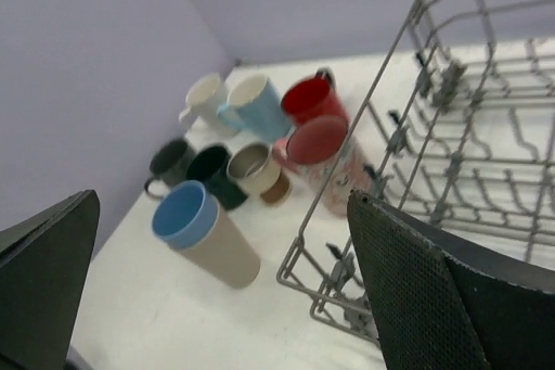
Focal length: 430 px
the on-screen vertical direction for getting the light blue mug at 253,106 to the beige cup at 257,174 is down
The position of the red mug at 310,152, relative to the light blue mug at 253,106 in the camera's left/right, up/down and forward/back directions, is 6cm to the right, 7cm down and 18cm back.
